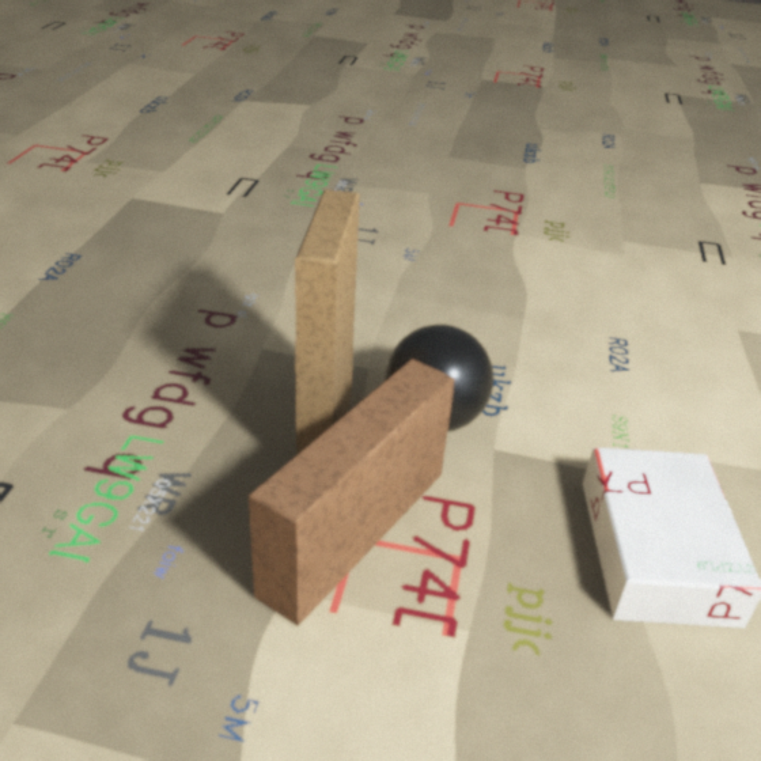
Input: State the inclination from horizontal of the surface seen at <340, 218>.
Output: 1°.
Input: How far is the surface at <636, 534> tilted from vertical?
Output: 90°.
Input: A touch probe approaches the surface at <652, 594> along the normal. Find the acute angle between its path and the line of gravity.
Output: 90°.
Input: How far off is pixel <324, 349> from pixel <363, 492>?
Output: 4.9 centimetres.
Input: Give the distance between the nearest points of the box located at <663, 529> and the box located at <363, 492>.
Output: 5.3 centimetres.
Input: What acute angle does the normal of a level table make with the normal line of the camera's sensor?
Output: 53°.
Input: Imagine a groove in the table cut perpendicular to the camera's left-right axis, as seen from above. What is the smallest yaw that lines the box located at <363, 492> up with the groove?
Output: 32°.
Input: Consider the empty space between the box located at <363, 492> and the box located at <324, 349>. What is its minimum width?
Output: 1.3 centimetres.
